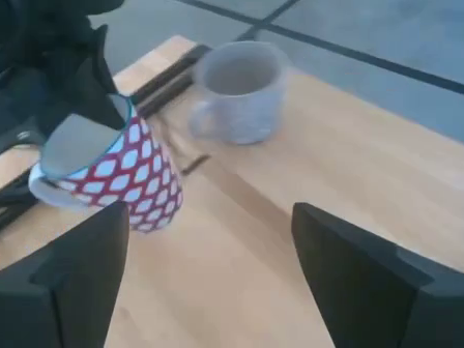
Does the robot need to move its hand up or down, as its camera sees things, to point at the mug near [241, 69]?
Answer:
Up.
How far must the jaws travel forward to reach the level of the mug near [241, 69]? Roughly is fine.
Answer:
0.35 m.
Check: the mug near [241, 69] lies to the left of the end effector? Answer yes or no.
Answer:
No.
